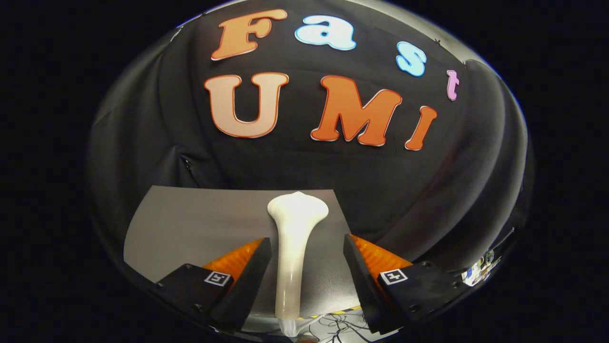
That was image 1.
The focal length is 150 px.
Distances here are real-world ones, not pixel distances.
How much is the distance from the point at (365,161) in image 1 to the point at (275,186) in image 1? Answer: 54.0 cm
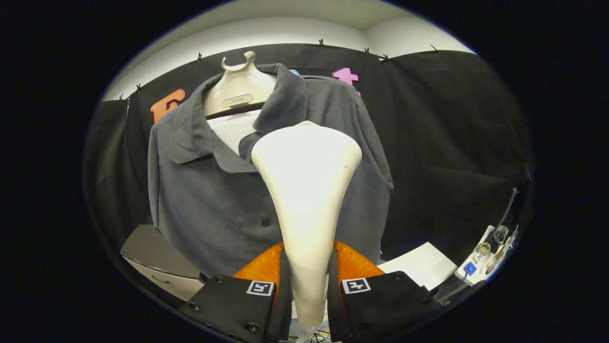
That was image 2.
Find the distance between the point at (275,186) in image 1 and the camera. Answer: 89.8 cm
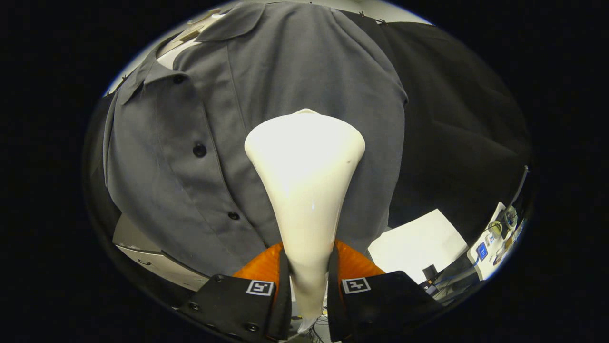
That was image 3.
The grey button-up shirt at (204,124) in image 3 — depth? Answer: 12.0 cm
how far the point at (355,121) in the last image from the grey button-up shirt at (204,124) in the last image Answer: 15.7 cm
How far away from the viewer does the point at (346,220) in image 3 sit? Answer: 20.0 cm
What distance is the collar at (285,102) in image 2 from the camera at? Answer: 18.8 cm
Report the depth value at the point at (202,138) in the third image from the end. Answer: 66.7 cm
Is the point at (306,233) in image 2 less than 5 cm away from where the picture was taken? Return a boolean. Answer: false
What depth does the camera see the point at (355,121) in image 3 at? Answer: 14.8 cm
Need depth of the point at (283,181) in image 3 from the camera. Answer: 11.3 cm
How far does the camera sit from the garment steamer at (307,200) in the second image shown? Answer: 11.0 cm
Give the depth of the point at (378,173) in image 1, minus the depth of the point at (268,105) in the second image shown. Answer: 65.3 cm
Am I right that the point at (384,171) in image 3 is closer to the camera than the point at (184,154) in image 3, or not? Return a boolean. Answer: false
